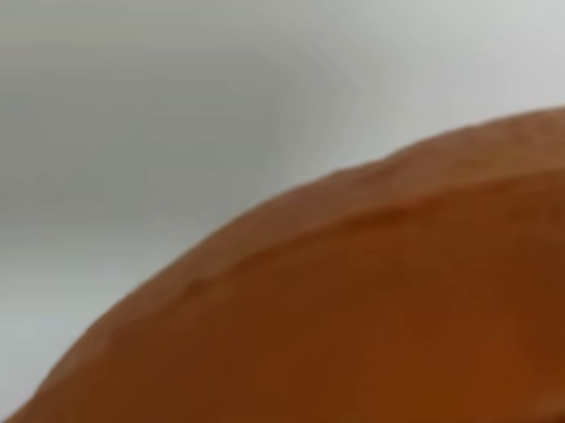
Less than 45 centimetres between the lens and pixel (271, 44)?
Yes.
